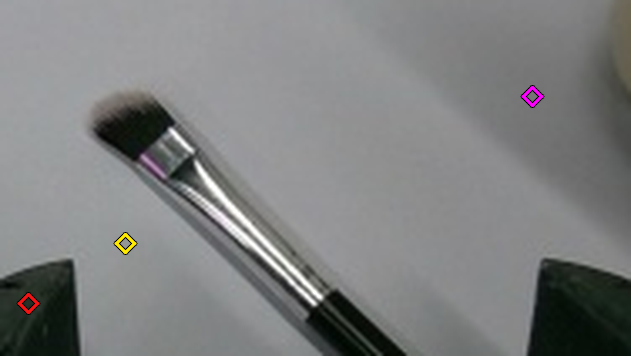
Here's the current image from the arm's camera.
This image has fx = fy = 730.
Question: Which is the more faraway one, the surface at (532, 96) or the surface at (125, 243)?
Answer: The surface at (532, 96)

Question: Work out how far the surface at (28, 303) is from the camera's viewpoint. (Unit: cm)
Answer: 7.6 centimetres

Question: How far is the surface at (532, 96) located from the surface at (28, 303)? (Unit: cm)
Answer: 9.9 centimetres

